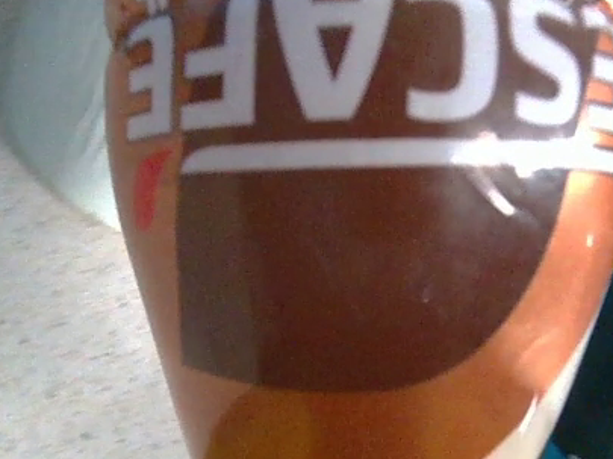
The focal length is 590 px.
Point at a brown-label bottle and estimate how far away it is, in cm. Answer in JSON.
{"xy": [377, 132], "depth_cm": 4.6}
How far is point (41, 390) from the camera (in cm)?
33.6
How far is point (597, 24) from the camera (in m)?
0.05
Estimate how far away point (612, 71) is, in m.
0.05
